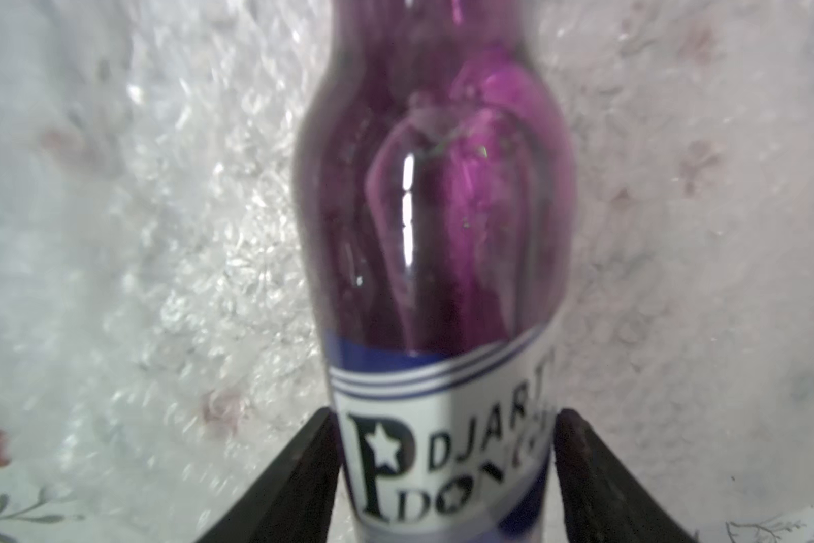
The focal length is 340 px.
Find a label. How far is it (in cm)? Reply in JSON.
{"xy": [422, 495], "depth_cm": 6.6}
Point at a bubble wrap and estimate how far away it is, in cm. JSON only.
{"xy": [740, 63], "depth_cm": 10.6}
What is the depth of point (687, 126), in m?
0.108
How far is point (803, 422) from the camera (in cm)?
16.8
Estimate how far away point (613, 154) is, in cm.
10.7
